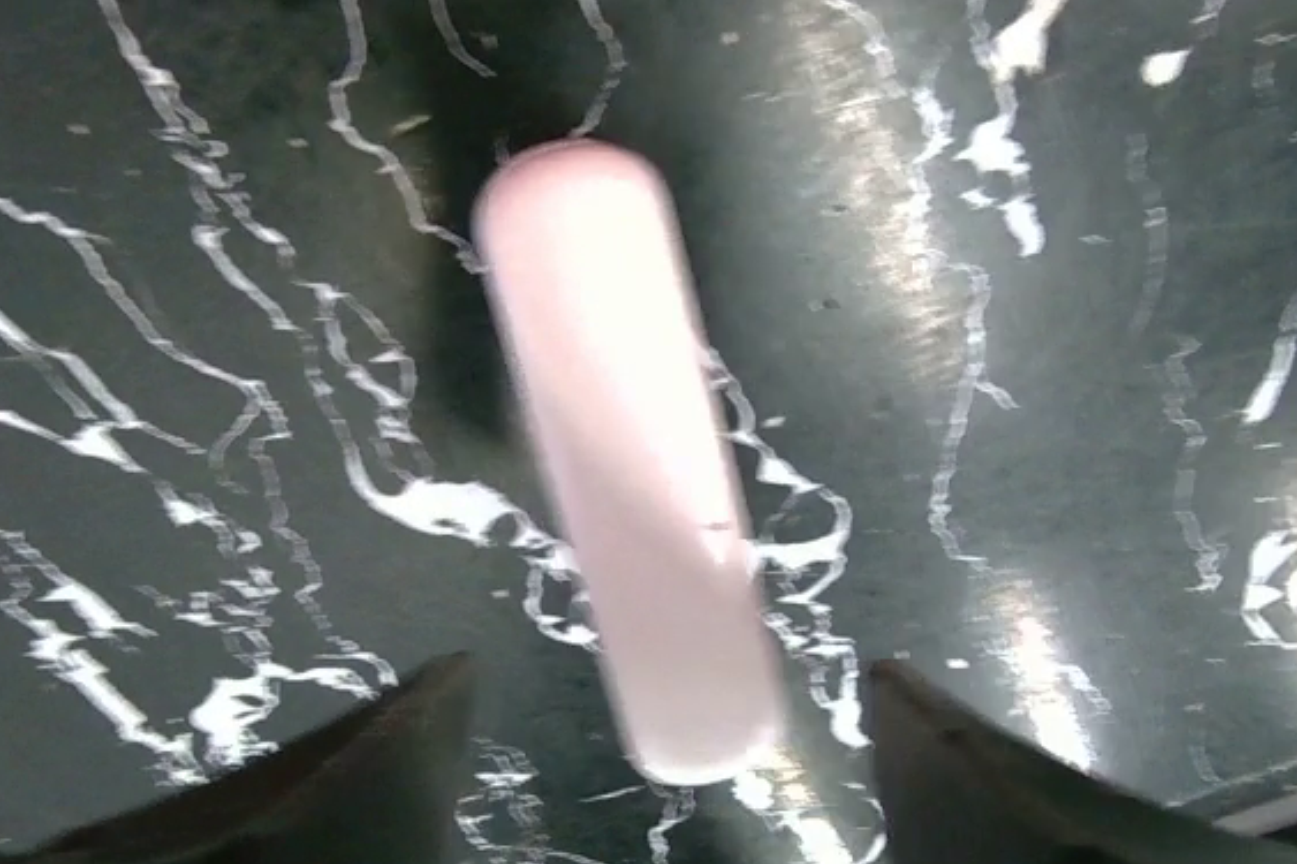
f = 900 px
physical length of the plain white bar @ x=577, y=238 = 4.2in.
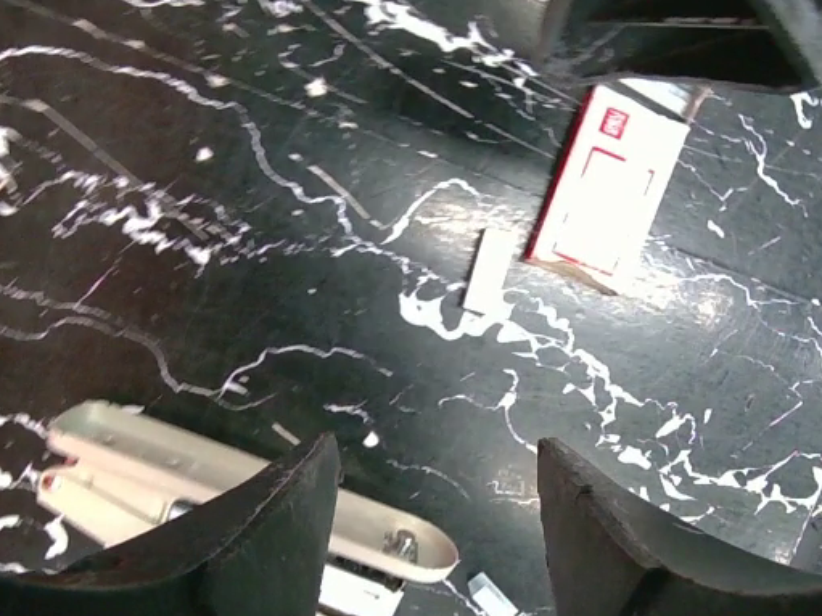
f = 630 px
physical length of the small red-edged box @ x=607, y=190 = 2.7in.
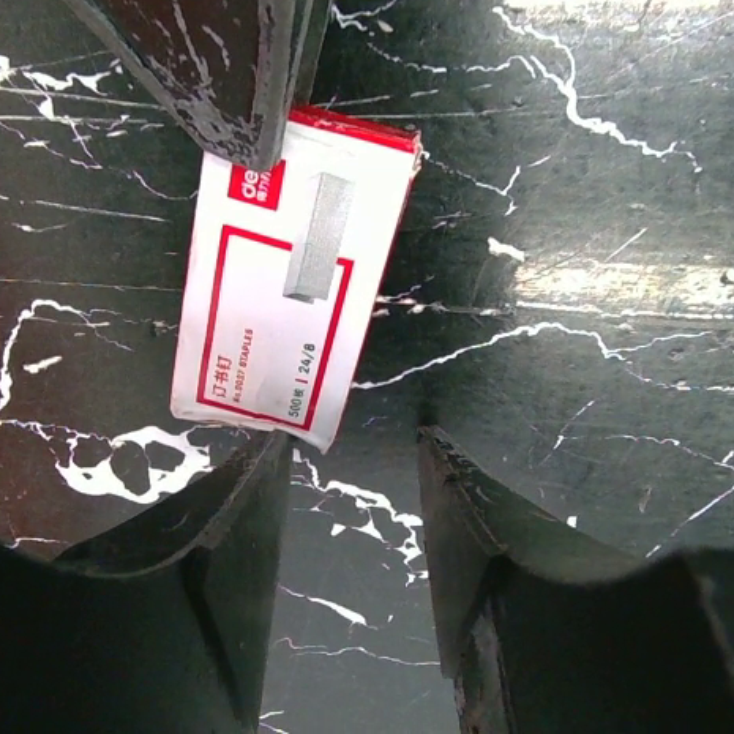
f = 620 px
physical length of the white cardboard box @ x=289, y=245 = 2.7in.
